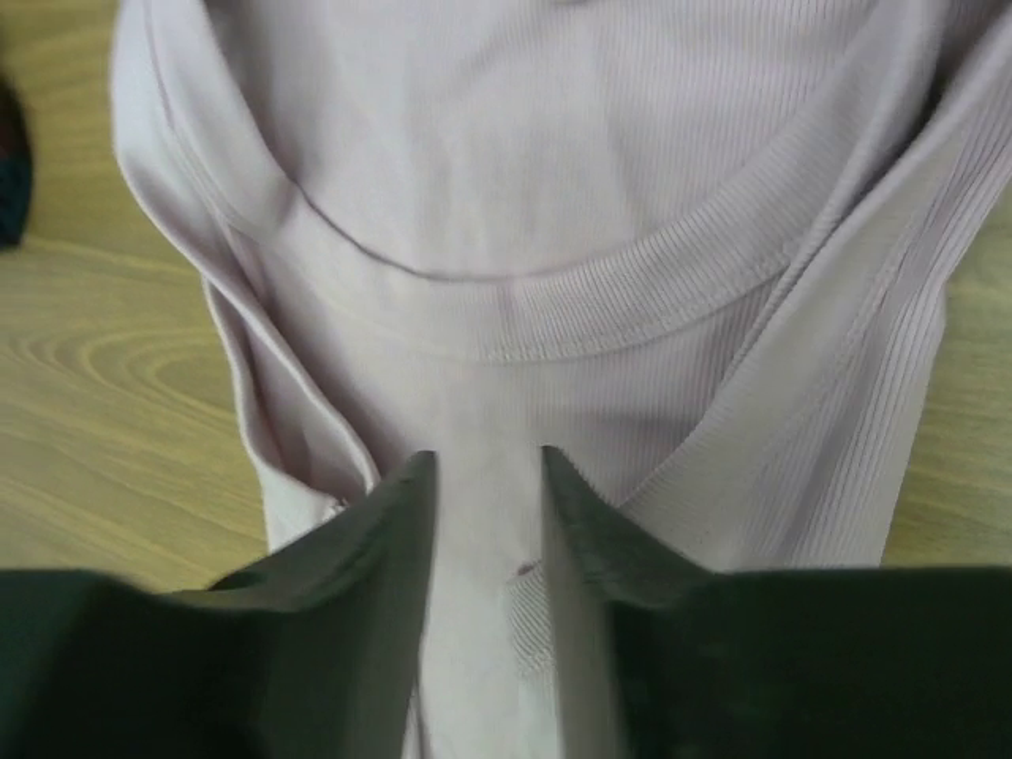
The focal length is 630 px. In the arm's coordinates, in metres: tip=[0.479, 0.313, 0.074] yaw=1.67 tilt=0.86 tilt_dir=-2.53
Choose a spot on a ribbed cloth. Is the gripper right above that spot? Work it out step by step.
Ribbed cloth: at (652, 237)
Going straight down, the gripper lands at: (557, 432)
Error right in the picture ≈ 0.028 m
Error up in the picture ≈ 0.053 m
Picture right, in the arm's axes = (cos(yaw), sin(yaw)) = (cos(1.67), sin(1.67)) = (-0.099, 0.995)
Picture up, in the arm's axes = (-sin(yaw), cos(yaw)) = (-0.995, -0.099)
Move = error right · picture right + error up · picture up = 0.028 · (-0.099, 0.995) + 0.053 · (-0.995, -0.099) = (-0.056, 0.023) m
Target = tip + move = (0.479, 0.313) + (-0.056, 0.023) = (0.423, 0.336) m
Distance to move = √((-0.056)² + 0.023²) = 0.061 m
Lined up (within 0.02 m)? 0.061 ≥ 0.02, so no
